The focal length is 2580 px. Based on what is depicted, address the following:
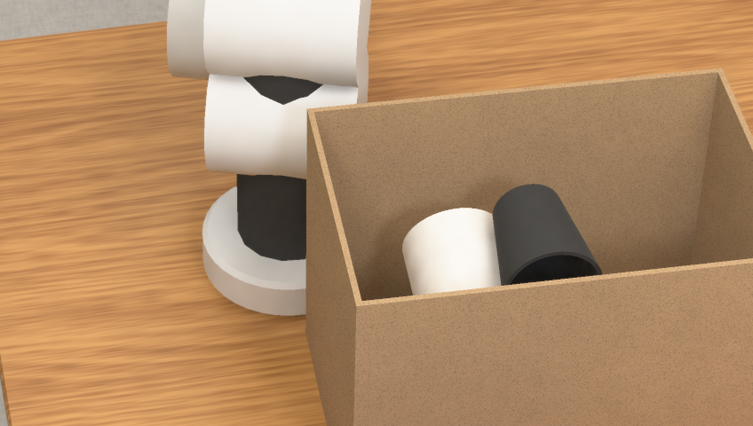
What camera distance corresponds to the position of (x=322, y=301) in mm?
1825

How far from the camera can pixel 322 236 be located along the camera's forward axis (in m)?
1.788

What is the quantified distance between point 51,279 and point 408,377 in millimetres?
392

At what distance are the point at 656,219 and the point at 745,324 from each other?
8.34 inches

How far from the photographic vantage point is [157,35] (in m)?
2.212

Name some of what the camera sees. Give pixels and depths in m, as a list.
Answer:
- cup (538, 238): 1.734 m

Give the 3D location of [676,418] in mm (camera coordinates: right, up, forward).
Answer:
(207, -142, 1784)

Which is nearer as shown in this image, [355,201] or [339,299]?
[339,299]

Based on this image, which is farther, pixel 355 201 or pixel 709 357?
pixel 355 201

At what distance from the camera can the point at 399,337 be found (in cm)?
168.2

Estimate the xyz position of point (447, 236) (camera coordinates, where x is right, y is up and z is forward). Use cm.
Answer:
(4.9, -1.6, 179.0)

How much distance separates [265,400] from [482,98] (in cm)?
27.9

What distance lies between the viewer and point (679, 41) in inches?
87.51

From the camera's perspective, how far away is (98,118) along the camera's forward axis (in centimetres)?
212.9

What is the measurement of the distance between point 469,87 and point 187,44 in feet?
0.975

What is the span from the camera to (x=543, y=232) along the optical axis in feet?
5.704

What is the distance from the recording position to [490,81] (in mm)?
2177
